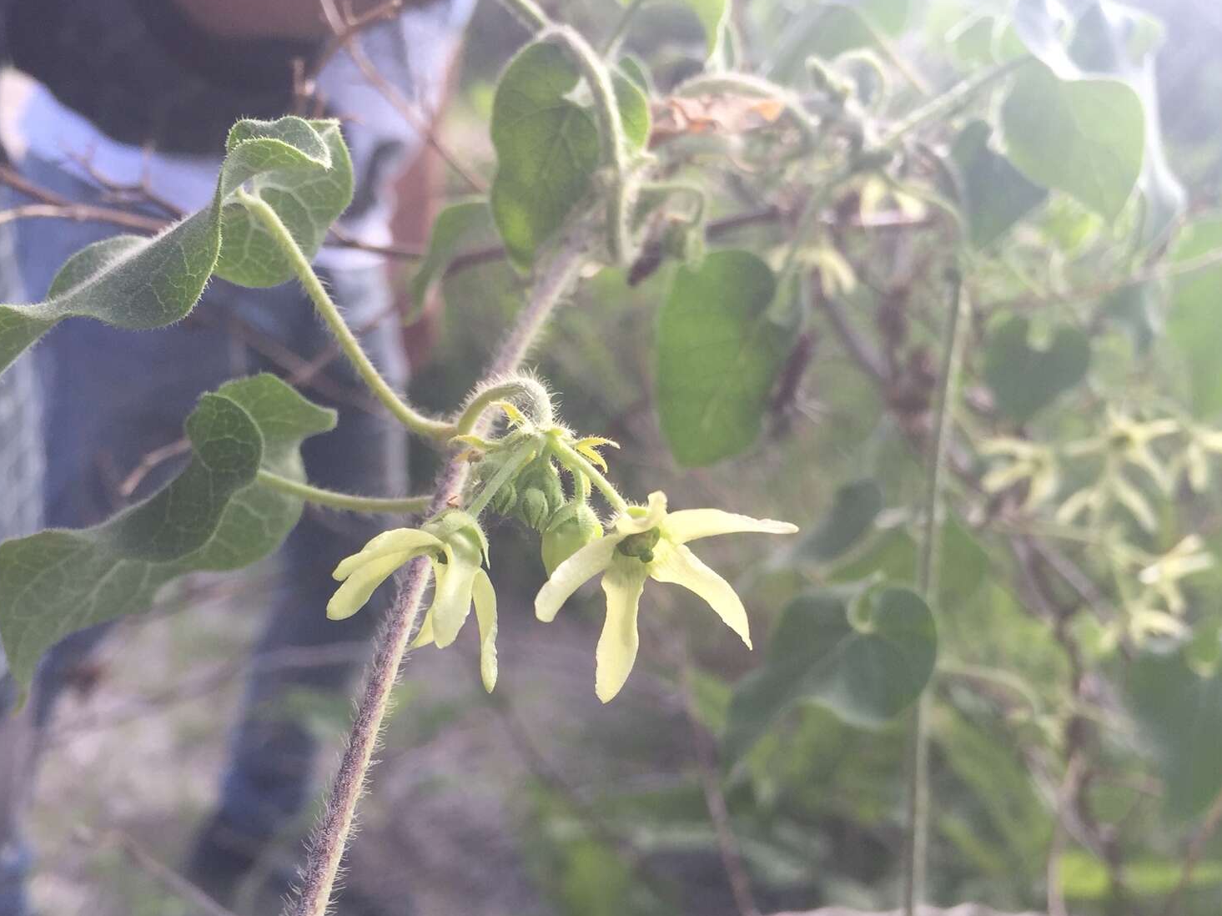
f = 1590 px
**Would the blue jeans make it through a 0.1m-wide passage? Return a boolean.**
False

**How far off is the dark shoe seen at (284, 878) from whoever took this picture? Tell me briefly.**
Maybe 2.00m.

